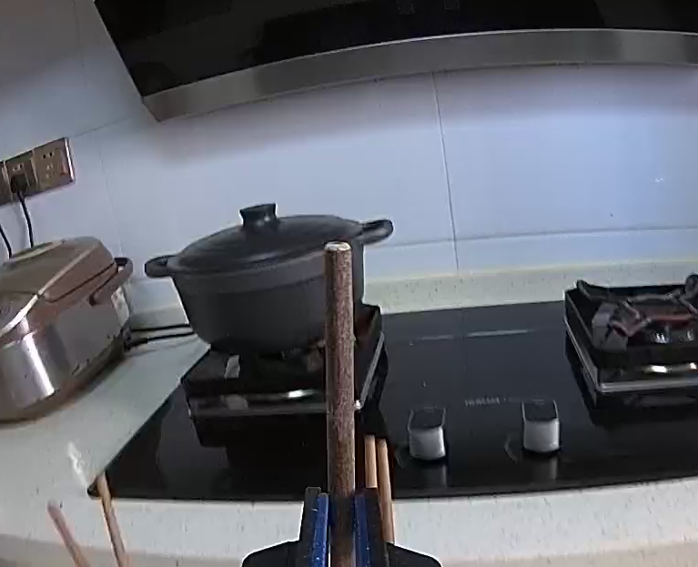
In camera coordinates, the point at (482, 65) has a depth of 0.74 metres.
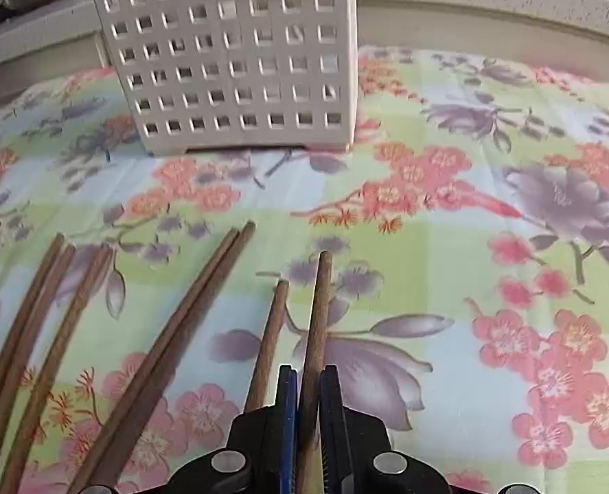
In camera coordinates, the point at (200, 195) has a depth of 0.24 metres.
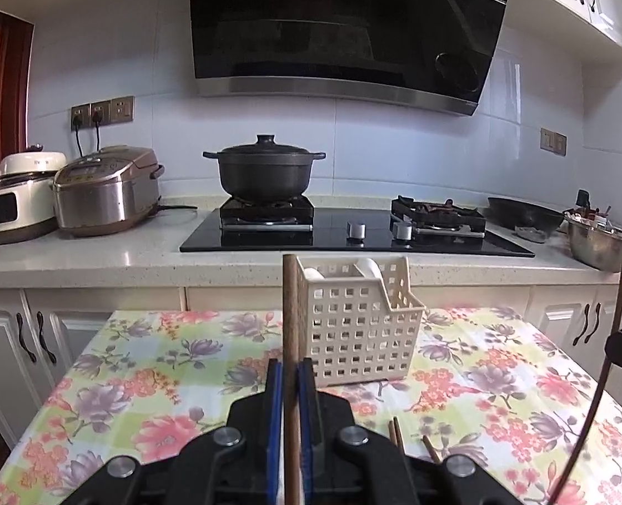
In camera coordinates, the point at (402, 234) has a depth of 0.69 metres.
